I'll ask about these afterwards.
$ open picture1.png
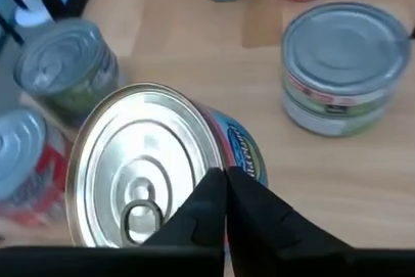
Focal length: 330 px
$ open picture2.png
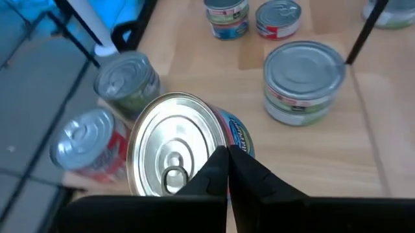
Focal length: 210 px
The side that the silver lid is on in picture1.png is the right.
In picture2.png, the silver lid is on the right.
